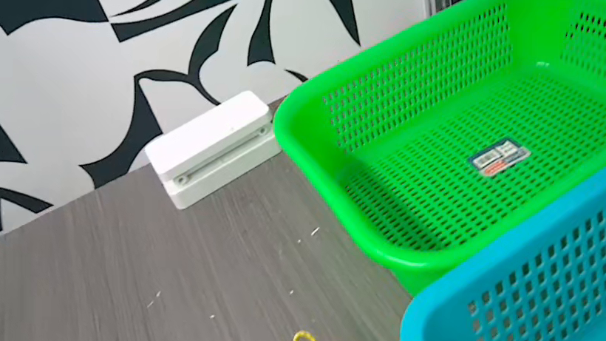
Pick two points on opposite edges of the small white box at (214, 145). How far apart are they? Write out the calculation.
Physical size ≈ 7.7 cm
Opposite edges: (198, 117), (234, 178)
Size in pixels = √((234 − 198)² + (178 − 117)²) = 71 px
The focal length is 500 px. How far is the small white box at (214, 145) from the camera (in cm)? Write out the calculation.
Depth = focal length × physical size ÷ size in pixels = 500 × 7.7 ÷ 71 = 54.2 cm
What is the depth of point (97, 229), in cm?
55.7
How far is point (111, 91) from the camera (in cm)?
63.6
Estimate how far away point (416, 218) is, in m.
0.460
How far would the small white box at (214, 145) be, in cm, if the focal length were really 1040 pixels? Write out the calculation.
Depth = focal length × physical size ÷ size in pixels = 1040 × 7.7 ÷ 71 = 112.8 cm
